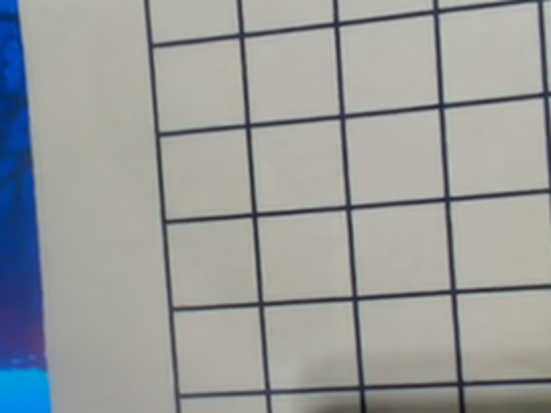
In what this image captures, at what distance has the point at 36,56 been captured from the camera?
9.31 inches

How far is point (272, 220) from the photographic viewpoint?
22.9 cm

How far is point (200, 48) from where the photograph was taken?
232 millimetres

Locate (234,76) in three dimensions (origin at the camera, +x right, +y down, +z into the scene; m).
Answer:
(-0.010, -0.033, 0.231)

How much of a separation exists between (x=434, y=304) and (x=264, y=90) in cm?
6.8

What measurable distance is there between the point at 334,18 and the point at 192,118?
43 millimetres

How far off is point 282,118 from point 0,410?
108 mm

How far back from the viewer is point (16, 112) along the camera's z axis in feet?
0.776

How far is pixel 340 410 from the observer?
0.743 feet

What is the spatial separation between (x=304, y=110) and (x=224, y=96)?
0.021m

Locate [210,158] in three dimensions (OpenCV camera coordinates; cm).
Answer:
(-1.7, -1.2, 23.1)

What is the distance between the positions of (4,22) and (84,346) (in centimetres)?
8.8

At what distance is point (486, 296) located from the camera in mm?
223

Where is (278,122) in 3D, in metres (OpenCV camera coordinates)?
(0.001, -0.021, 0.229)

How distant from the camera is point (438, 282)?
225 millimetres

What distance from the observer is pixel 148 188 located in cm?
23.3

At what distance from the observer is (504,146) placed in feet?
0.734
